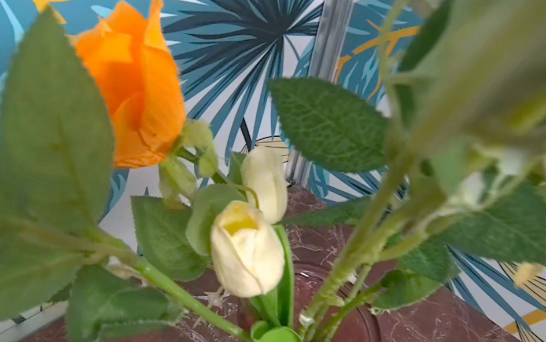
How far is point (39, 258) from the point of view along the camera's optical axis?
0.10 metres

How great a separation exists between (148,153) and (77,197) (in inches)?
2.33

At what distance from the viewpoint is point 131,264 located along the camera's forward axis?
4.88 inches

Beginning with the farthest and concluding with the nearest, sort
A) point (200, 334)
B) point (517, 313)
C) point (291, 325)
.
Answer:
point (517, 313) > point (200, 334) > point (291, 325)

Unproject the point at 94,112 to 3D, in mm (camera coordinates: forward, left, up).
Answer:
(97, 46, 14)

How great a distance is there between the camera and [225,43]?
52.4cm

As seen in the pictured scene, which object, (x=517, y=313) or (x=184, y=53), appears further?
(x=517, y=313)

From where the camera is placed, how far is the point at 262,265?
0.17 metres

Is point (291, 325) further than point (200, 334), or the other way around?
point (200, 334)

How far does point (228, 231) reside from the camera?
0.547 feet

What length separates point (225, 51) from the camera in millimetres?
532

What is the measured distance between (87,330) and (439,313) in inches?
22.80

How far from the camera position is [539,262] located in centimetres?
10.6

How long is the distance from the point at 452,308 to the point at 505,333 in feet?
0.25

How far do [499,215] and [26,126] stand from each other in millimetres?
122

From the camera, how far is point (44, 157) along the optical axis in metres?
0.09

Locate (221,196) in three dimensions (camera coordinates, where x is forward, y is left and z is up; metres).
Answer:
(0.178, 0.024, -0.011)

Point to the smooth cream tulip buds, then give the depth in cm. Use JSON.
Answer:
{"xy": [245, 250], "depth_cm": 16.6}
